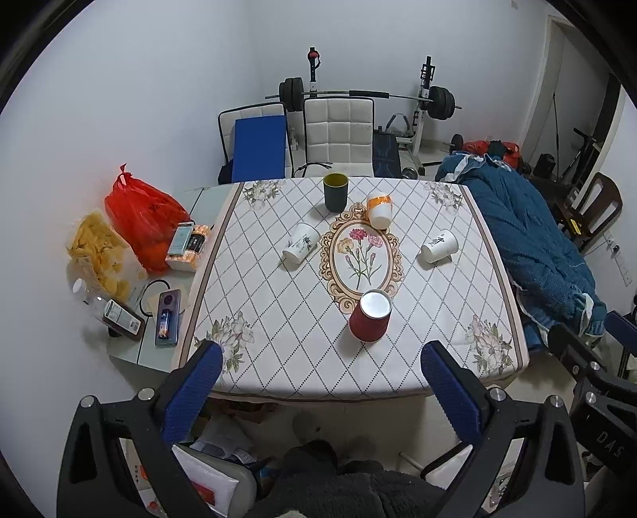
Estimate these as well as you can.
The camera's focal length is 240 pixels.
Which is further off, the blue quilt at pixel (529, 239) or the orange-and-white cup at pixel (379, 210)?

the blue quilt

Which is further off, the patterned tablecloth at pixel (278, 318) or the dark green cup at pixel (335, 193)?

the dark green cup

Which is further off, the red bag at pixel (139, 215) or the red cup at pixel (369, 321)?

the red bag

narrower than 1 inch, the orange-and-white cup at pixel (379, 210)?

no

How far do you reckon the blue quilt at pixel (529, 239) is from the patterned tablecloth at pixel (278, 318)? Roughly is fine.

59 inches

